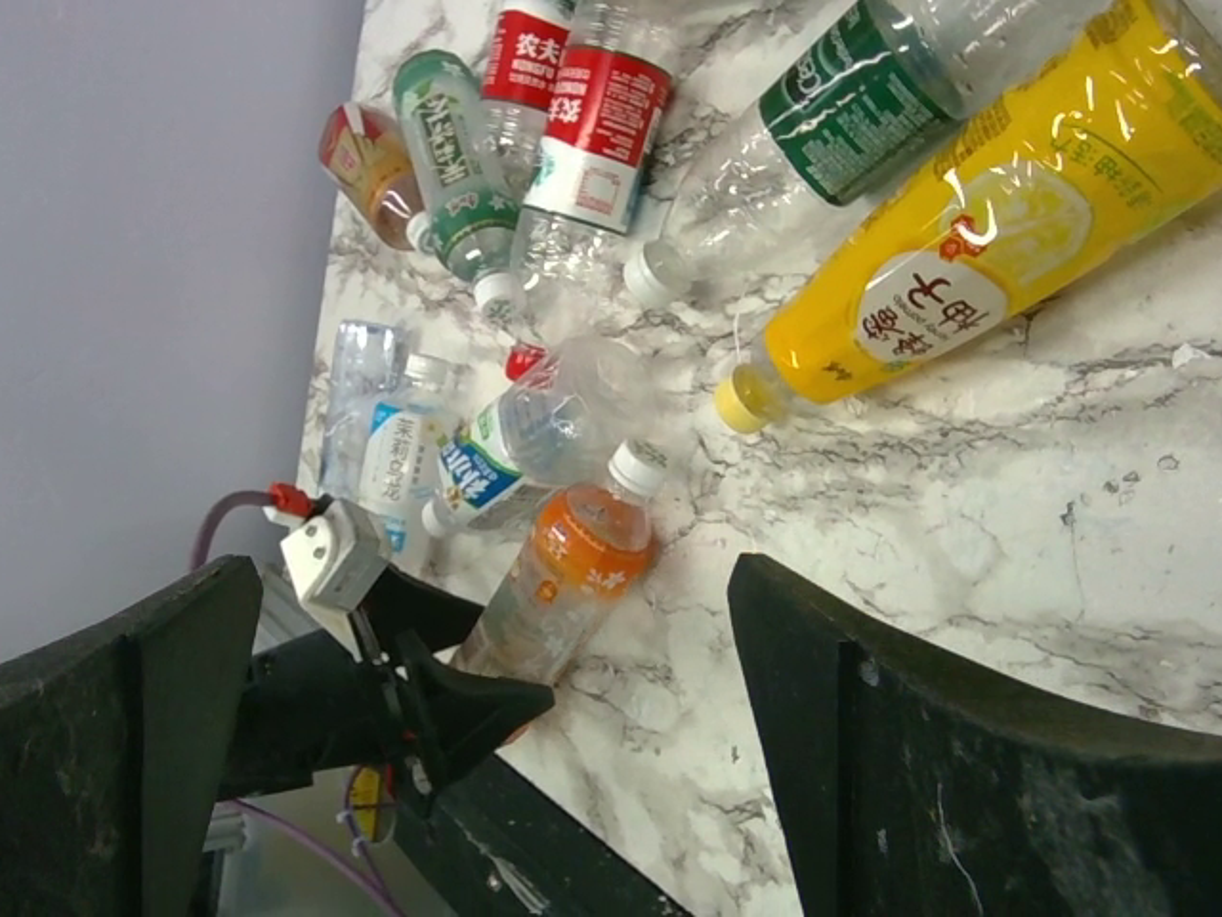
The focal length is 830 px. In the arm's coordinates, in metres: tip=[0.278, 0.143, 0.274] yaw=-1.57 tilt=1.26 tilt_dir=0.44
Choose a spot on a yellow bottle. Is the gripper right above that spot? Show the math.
Yellow bottle: at (1142, 119)
Spot straight below the gripper: (1059, 579)
Gap right in the image: about 0.061 m
Gap up in the image: about 0.131 m
Image right, in the arm's axes = (cos(yaw), sin(yaw)) = (cos(-1.57), sin(-1.57)) = (0.001, -1.000)
Image up, in the arm's axes = (-sin(yaw), cos(yaw)) = (1.000, 0.001)
Move = gap right * image right + gap up * image up = 0.061 * (0.001, -1.000) + 0.131 * (1.000, 0.001) = (0.131, -0.061) m
Target = tip + move = (0.278, 0.143) + (0.131, -0.061) = (0.409, 0.082) m
Length of the move = sqrt(0.131^2 + (-0.061)^2) = 0.145 m
Lined up (within 0.02 m)? 0.145 >= 0.02, so no
